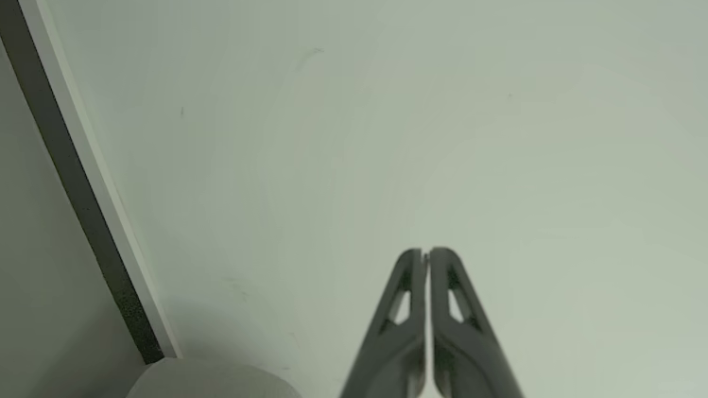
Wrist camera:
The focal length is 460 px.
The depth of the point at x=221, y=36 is 58 centimeters.
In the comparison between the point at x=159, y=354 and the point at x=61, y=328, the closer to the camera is the point at x=61, y=328.
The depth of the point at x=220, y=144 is 65 centimeters.
